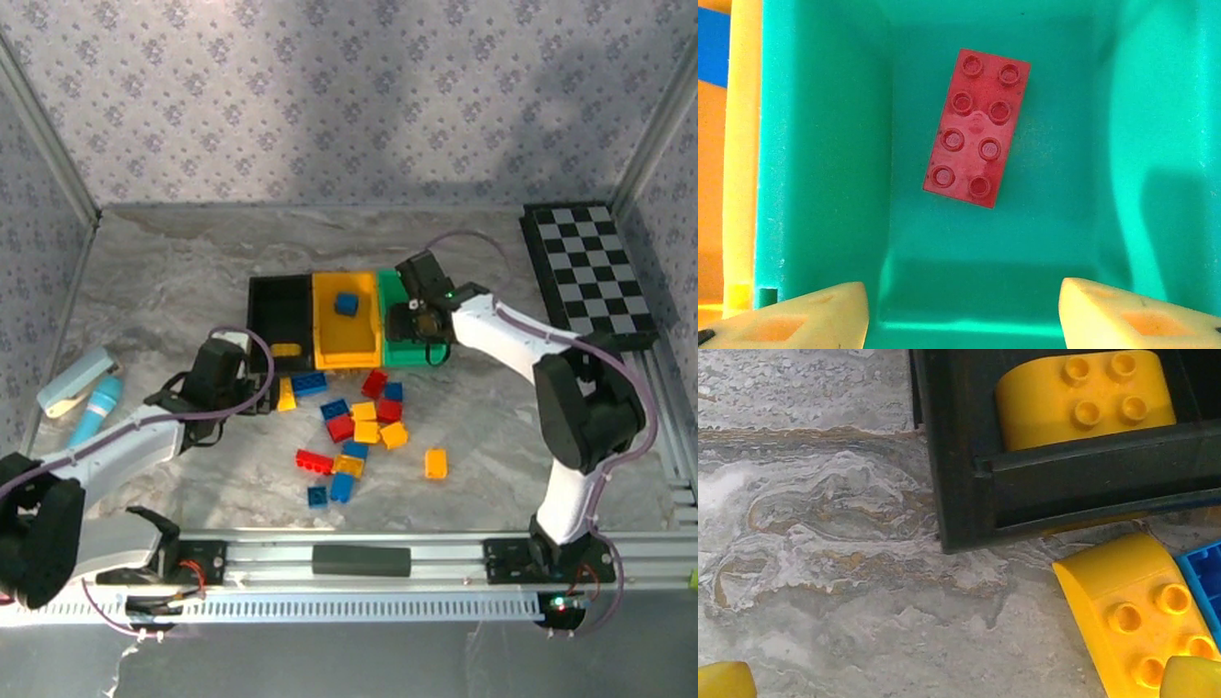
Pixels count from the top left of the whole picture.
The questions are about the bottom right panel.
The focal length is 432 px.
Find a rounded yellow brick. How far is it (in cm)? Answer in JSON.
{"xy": [1086, 395], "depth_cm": 14.3}
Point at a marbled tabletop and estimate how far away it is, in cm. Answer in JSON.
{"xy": [758, 533], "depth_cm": 14.9}
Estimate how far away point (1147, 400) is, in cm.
14.3
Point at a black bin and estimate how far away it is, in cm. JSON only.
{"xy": [956, 422], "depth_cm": 10.2}
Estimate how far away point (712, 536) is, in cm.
14.8
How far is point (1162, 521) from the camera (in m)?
0.158
